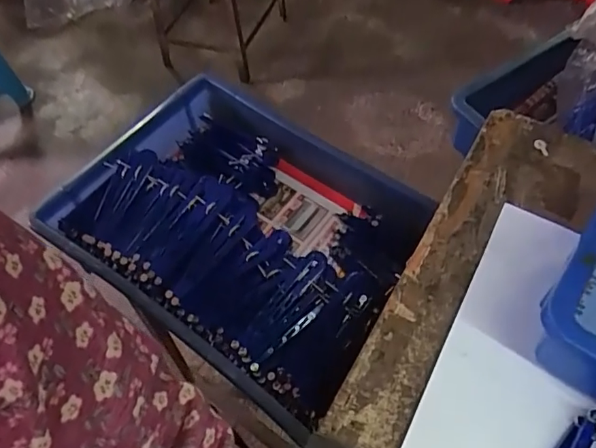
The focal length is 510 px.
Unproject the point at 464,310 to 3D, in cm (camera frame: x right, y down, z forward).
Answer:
(12.1, 6.3, 37.0)

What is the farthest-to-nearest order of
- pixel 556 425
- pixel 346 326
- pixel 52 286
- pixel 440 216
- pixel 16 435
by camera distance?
pixel 346 326 > pixel 440 216 > pixel 556 425 > pixel 52 286 > pixel 16 435

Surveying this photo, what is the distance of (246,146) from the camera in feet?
2.209

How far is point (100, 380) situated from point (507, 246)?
313 millimetres

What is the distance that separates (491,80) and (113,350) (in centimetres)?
54.1

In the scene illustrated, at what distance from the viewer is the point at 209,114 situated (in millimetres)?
716

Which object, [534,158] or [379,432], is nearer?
[379,432]

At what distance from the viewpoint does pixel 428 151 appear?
143.7 cm

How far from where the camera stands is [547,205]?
42.7 cm

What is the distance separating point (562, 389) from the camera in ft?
1.119

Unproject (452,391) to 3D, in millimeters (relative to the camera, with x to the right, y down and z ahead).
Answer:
(102, 110, 336)

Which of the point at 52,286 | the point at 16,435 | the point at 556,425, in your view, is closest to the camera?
the point at 16,435

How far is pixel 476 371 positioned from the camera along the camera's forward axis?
0.344m

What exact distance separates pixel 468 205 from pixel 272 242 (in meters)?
0.194

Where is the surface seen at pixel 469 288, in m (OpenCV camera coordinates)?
(0.127, 0.048, 0.377)

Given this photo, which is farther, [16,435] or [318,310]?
[318,310]

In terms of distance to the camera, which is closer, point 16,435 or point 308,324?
point 16,435

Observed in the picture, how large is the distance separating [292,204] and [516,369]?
0.359 metres

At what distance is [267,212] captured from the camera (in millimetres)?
640

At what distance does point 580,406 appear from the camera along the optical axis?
33.5 cm

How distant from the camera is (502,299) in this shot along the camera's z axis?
378mm

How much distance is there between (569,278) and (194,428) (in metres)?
0.229

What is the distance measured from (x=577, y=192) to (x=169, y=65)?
166.1 centimetres
